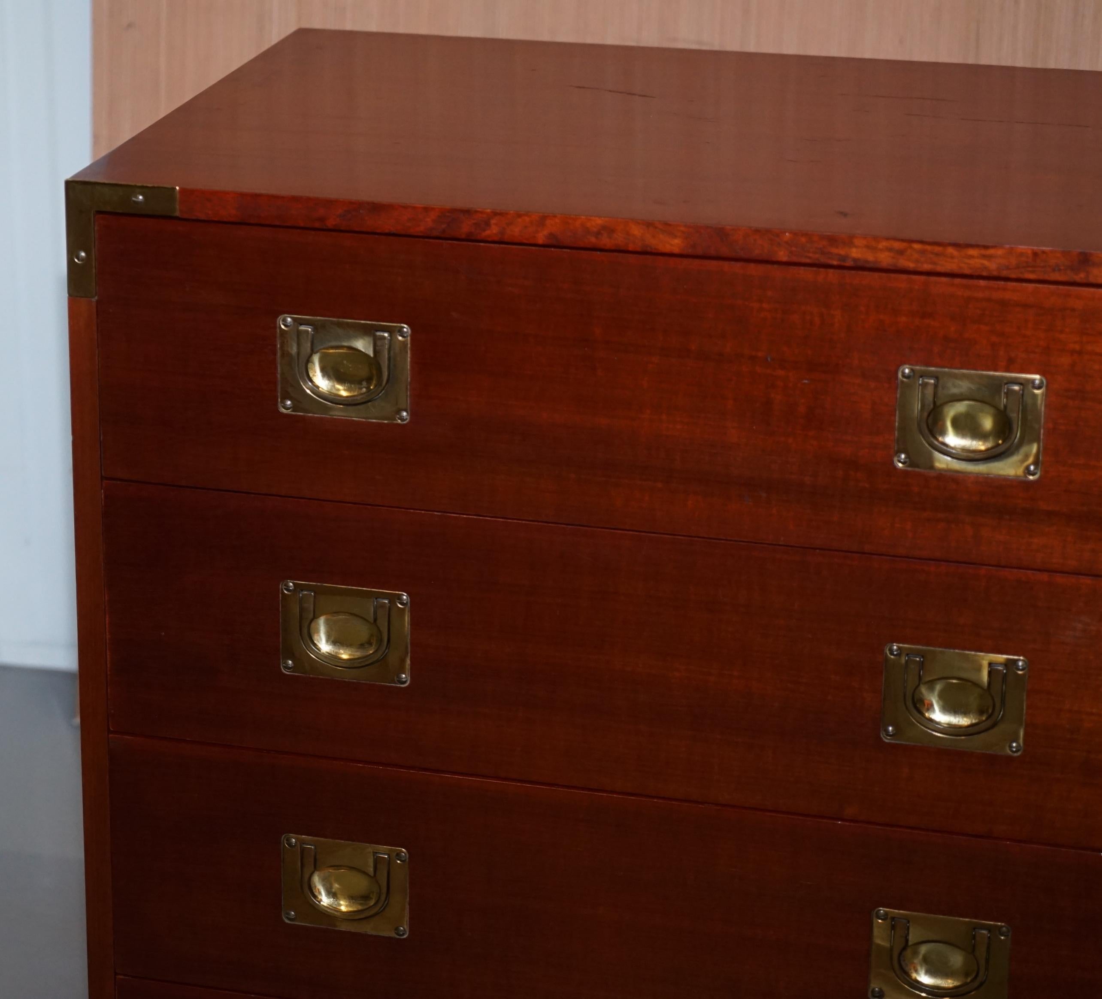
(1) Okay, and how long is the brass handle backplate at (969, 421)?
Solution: 0.3 feet
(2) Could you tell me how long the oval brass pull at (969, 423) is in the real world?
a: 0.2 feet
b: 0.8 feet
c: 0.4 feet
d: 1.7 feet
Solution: a: 0.2 feet
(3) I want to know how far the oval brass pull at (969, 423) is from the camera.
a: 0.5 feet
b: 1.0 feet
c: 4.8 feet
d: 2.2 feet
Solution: c: 4.8 feet
